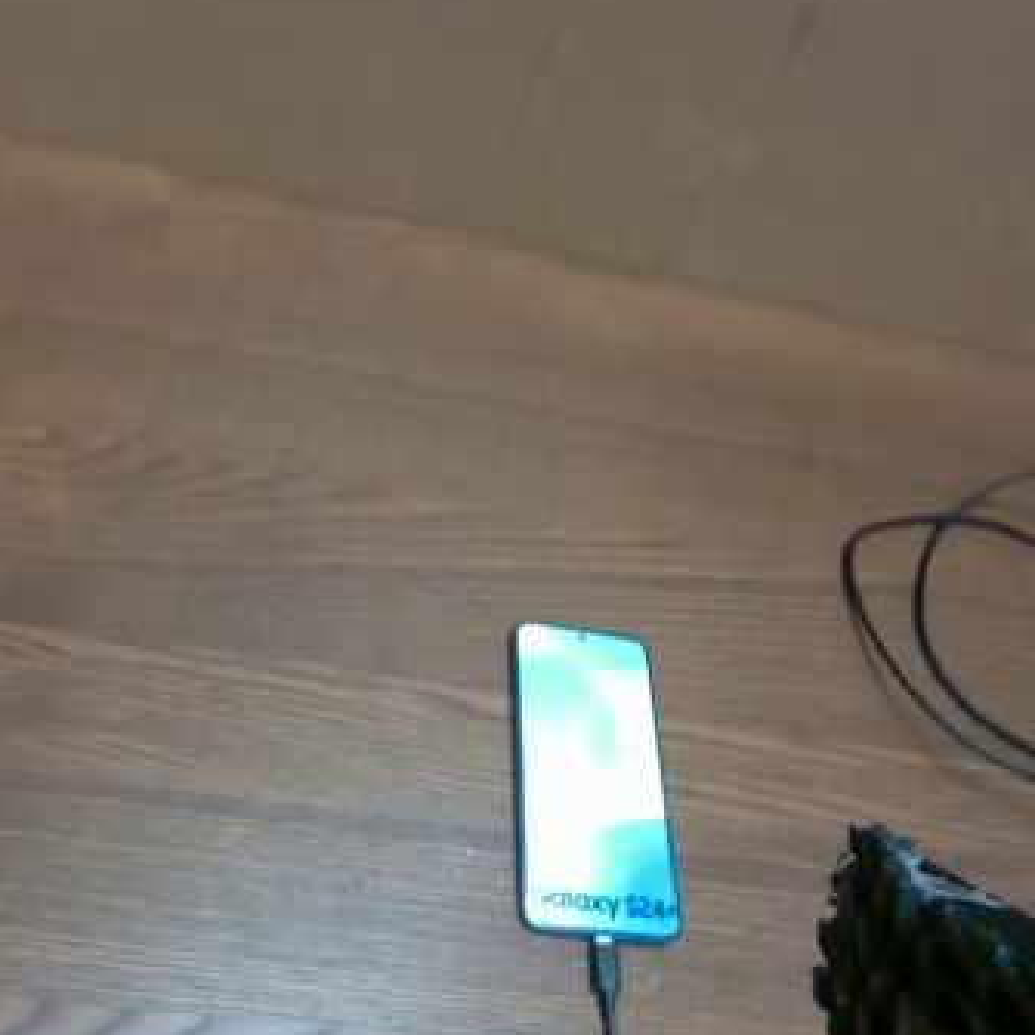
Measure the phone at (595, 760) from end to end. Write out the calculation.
True span: about 15.4 cm
Endpoints: (592, 632), (601, 935)
Apparent span = sqrt((601 - 592)^2 + (935 - 632)^2) = 303 px
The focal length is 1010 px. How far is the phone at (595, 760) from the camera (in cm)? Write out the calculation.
Distance = focal length * true span / apparent span = 1010 * 15.4 / 303 = 51.3 cm
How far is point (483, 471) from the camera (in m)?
0.601
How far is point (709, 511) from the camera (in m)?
0.623
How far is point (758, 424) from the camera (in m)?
0.683
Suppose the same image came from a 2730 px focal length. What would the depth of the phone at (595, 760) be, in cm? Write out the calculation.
Distance = focal length * true span / apparent span = 2730 * 15.4 / 303 = 138.8 cm
